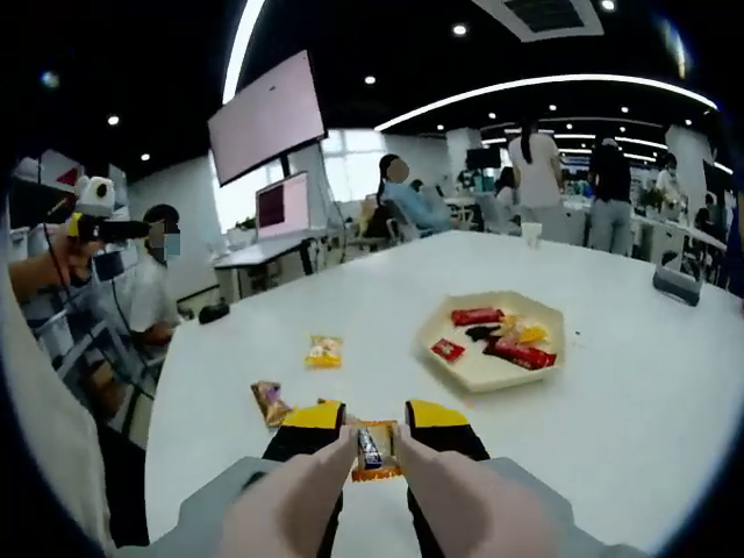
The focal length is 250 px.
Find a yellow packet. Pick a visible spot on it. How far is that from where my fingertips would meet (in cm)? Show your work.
Where the fingertips would meet: at (396, 388), depth ≈ 12.8 cm
Yellow packet: at (324, 350), depth ≈ 34.2 cm
Ahead = object depth - fingertip depth = 34.2 - 12.8 = 21.4 cm
Right of the fingertips ≈ -8.5 cm
Down from the fingertips ≈ 3.5 cm
Total distance = √(ahead² + right² + down²) = √(21.4² + (-8.5)² + 3.5²) = 23.3 cm
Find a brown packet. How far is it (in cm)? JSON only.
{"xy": [271, 402], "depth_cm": 24.6}
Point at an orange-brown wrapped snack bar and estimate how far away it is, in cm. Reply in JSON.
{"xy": [372, 451], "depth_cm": 9.9}
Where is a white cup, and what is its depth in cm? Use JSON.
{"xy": [533, 234], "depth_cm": 66.2}
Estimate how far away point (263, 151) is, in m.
0.71
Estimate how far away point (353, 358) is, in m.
0.34
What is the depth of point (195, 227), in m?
3.43
